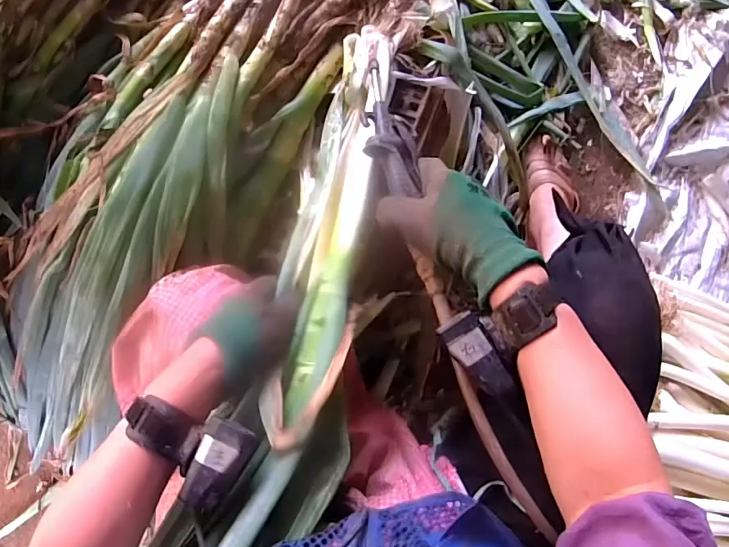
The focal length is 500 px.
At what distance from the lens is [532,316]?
0.35 meters

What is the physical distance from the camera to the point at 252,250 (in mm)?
594

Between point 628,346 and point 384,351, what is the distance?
0.48 meters

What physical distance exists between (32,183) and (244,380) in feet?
1.53

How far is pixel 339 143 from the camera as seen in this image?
21.14 inches

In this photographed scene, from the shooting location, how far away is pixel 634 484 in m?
0.29

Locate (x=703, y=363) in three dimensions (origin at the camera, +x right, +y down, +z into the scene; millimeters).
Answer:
(565, 117, 681)

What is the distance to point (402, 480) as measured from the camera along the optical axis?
1.483 ft

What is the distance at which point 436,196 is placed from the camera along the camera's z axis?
0.41m

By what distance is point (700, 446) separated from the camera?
2.018 feet

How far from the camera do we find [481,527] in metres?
0.30

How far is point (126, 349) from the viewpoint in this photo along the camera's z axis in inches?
19.49

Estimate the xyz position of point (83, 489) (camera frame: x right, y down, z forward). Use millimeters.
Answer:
(-194, 147, 287)

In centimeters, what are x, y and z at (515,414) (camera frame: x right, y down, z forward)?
(12.3, 10.7, 37.7)

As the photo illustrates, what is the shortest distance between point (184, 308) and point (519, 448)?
0.34 metres
